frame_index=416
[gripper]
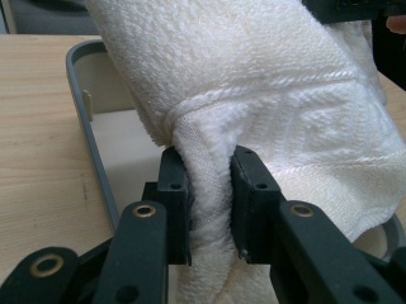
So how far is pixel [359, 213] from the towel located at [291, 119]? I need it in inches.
I get 2.3 inches.
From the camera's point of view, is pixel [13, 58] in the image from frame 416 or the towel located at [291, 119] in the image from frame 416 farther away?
pixel [13, 58] in the image from frame 416
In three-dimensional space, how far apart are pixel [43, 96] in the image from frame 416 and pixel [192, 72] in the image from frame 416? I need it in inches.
I'd say 11.2 inches.
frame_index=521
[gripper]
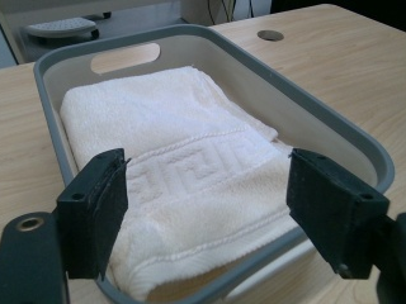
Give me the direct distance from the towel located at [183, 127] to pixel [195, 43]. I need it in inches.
About 5.7 inches, straight-line.
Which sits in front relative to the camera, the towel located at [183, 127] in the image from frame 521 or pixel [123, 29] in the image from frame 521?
Should be the towel located at [183, 127] in the image from frame 521.
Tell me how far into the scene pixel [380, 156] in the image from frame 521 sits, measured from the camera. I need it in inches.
The camera is 7.5 inches from pixel [380, 156] in the image from frame 521.
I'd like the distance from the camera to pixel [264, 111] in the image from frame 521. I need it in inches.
The depth is 10.8 inches.
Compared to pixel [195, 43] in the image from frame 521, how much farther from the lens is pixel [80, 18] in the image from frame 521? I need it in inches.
Pixel [80, 18] in the image from frame 521 sits 53.6 inches further back.
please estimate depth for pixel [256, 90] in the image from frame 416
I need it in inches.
It's roughly 4.2 inches from the lens.
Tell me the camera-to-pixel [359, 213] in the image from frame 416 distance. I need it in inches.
5.3 inches, roughly.
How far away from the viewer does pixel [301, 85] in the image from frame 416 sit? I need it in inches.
4.6 inches from the camera.
